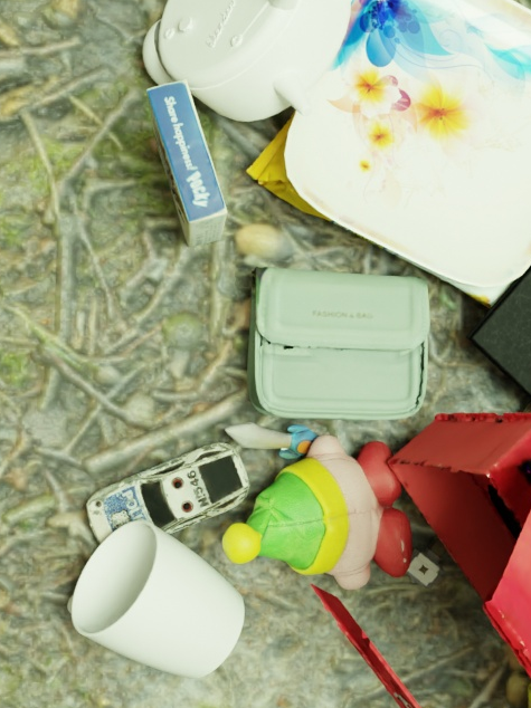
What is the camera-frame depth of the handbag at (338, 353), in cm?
71.5
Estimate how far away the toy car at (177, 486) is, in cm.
71.0
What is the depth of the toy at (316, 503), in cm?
69.6
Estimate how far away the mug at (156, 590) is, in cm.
69.0
